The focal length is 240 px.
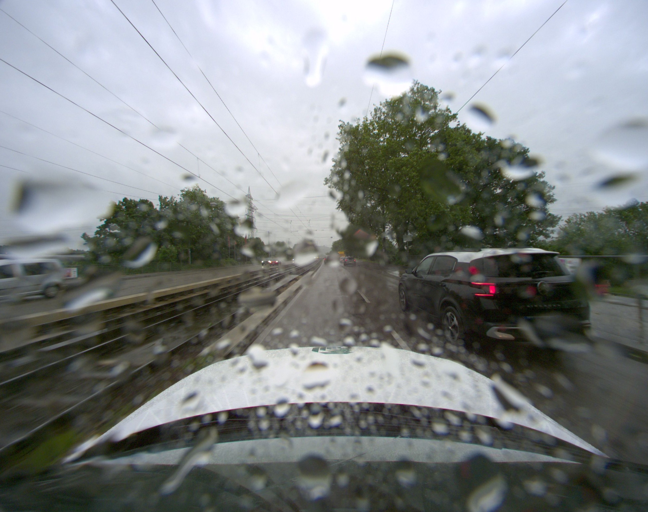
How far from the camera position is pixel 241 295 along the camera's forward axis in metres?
10.7

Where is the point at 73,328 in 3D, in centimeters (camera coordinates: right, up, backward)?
(-656, -189, -624)

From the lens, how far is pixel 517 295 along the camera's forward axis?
2912 mm

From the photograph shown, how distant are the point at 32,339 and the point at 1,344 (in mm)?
420

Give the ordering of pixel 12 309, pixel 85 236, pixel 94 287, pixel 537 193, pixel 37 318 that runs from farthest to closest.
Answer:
pixel 85 236 → pixel 537 193 → pixel 94 287 → pixel 12 309 → pixel 37 318

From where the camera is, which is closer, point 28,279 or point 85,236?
point 28,279

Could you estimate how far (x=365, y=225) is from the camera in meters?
41.1

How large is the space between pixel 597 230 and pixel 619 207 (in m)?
10.3

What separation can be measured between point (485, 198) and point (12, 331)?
44657mm

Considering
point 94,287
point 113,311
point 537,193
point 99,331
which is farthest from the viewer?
point 537,193

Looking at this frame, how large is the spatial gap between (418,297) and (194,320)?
6005 mm

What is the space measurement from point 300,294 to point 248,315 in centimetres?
334

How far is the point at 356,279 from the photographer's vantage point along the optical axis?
15537 mm

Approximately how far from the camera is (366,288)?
11.2 metres

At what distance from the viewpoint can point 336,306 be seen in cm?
749

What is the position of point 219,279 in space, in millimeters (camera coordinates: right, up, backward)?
(-7694, -1750, -17133)

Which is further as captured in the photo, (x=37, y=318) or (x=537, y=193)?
(x=537, y=193)

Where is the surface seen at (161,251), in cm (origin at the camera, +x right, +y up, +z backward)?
(-2256, 36, -3268)

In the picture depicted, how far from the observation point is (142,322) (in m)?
6.22

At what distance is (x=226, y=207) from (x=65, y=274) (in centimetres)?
3601

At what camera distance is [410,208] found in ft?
74.3

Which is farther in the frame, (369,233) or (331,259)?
(369,233)

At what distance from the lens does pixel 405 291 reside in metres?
6.23
